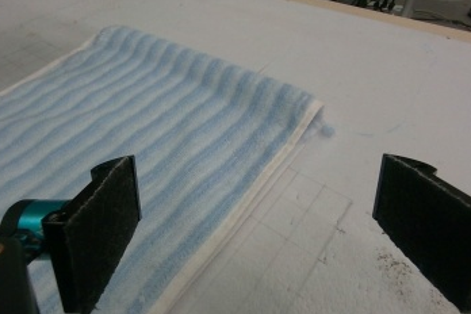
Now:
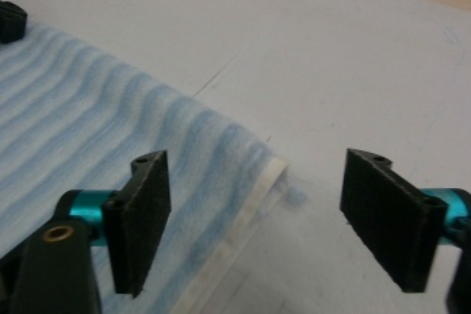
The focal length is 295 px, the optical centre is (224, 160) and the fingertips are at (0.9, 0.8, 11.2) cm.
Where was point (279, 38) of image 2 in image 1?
[307, 46]
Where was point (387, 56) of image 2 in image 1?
[382, 58]
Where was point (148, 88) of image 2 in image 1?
[225, 66]
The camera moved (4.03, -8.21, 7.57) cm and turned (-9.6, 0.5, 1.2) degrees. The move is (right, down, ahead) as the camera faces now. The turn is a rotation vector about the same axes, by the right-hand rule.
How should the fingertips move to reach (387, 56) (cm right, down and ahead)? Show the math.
Same point in image 1: (382, 58)
Lens distortion: small
With the camera's turn undone = (382, 58) rotated by (9.6, -0.5, -1.2) degrees = (388, -4)
Shift in y = -4 - 56 = -60 px
Pixels from centre = -4 - 160 = -164 px
Depth = (focal length * move down - pixels from centre * move ahead) / shift = (295 * (-8.21) - (-164) * 7.57) / (-60) = (-2421.95 - (-1241.48)) / (-60) = -1180.47 / (-60) = 19.7 cm
Right of the camera = (x - centre x) * depth / focal length = (387 - 224) * 19.7 / 295 = 10.9 cm
Down from the camera = (y - centre y) * depth / focal length = (56 - 160) * 19.7 / 295 = -6.9 cm
From the fingertips = (right, down, depth) - fingertips = (10.9, -6.9, 19.7) - (0.9, 0.8, 11.2) = (10.0, -7.7, 8.5) cm
Between the fingers? no
